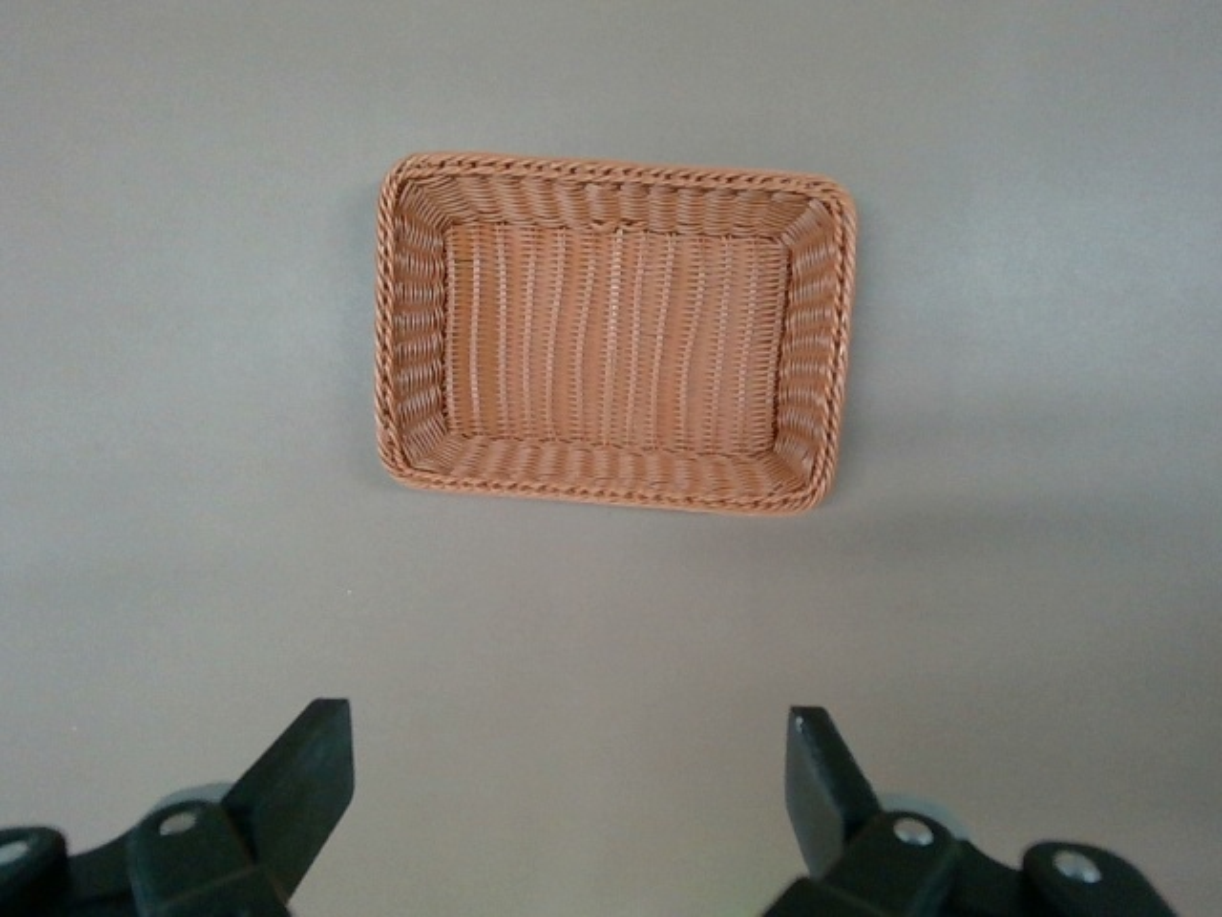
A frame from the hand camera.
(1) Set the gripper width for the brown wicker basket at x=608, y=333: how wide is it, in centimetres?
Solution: 24.4
